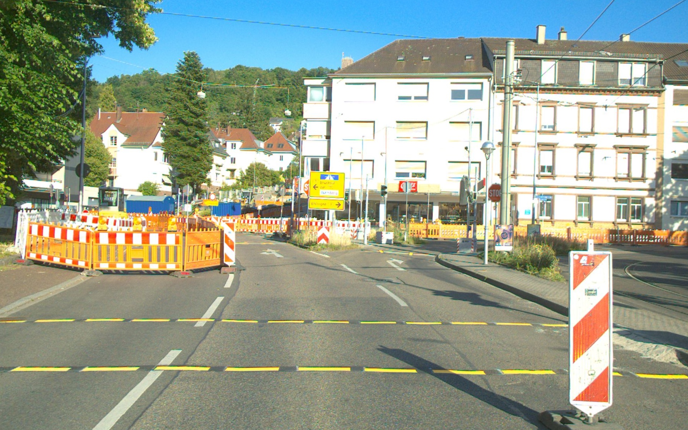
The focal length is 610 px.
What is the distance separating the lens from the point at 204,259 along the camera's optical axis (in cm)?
1585

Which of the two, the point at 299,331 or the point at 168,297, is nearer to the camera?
the point at 299,331

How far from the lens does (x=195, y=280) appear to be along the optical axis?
1417cm

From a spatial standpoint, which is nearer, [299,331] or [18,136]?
[299,331]

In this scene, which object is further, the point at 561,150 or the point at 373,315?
the point at 561,150

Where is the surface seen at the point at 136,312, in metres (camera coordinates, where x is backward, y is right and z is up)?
(-9.44, -3.19, -1.43)

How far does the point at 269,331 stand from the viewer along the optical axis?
26.7ft

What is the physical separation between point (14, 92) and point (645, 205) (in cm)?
4464

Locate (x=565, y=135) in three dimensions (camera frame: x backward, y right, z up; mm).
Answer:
(-47599, 17292, 5893)

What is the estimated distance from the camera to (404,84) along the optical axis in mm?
49134

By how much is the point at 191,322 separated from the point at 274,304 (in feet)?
7.20

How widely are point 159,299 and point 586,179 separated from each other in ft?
141

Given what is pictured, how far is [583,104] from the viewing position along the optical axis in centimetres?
4758

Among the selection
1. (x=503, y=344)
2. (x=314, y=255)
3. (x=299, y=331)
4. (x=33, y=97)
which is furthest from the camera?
(x=314, y=255)

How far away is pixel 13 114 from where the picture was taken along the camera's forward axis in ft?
53.4

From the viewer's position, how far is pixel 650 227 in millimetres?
47320

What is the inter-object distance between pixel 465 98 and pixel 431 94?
2.67 m

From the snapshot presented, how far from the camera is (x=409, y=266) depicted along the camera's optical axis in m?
19.4

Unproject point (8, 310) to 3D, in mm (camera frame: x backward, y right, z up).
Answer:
(-9871, -5390, -1467)

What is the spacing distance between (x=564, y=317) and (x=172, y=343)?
6042 mm

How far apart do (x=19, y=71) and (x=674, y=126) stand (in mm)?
46454

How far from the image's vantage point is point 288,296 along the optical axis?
11.6 metres

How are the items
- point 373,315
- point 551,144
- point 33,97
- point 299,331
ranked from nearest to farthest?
point 299,331 → point 373,315 → point 33,97 → point 551,144
